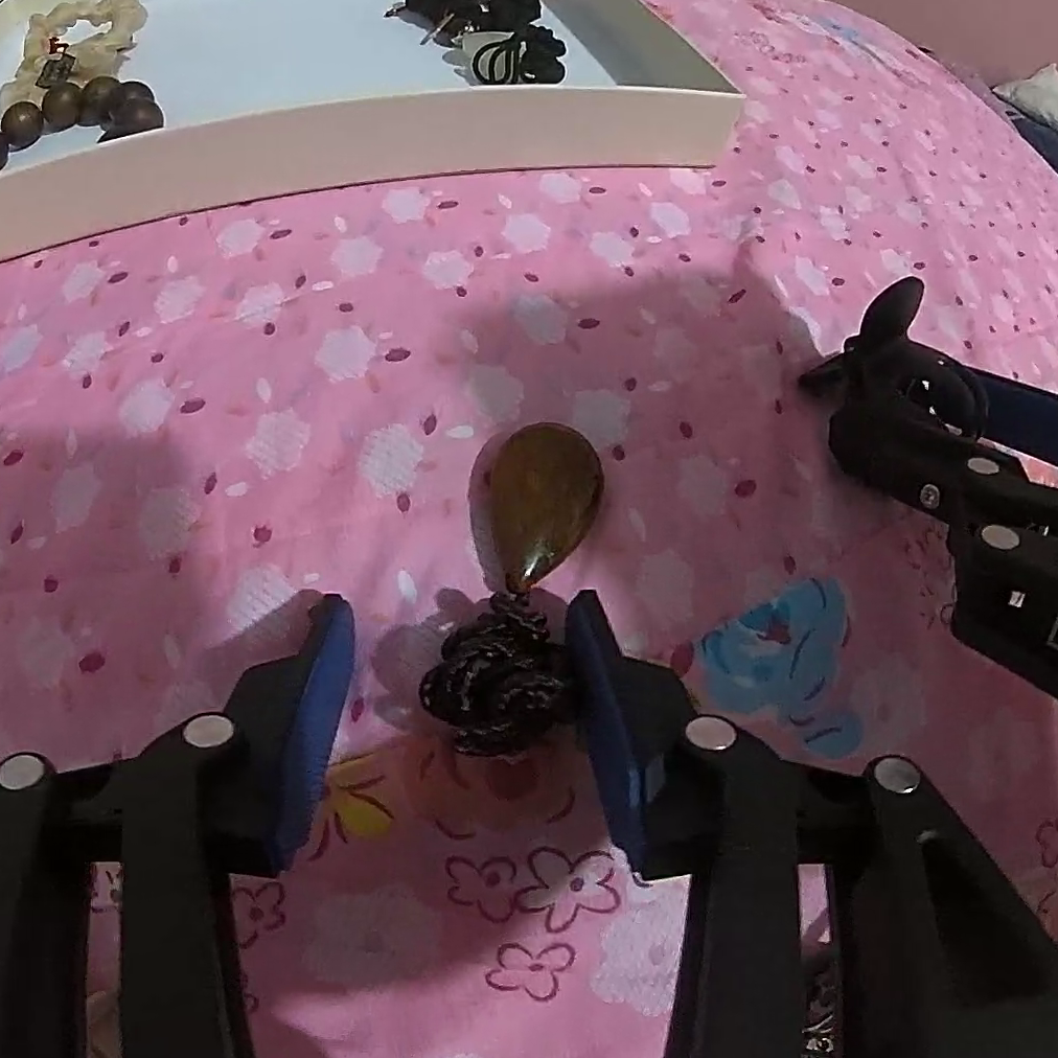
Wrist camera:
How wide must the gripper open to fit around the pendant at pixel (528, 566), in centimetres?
~2.5 cm
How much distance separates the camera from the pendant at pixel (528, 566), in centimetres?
~13.0 cm
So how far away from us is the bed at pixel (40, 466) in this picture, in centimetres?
~13.9 cm
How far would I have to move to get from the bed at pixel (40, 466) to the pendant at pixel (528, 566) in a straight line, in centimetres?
~12.1 cm
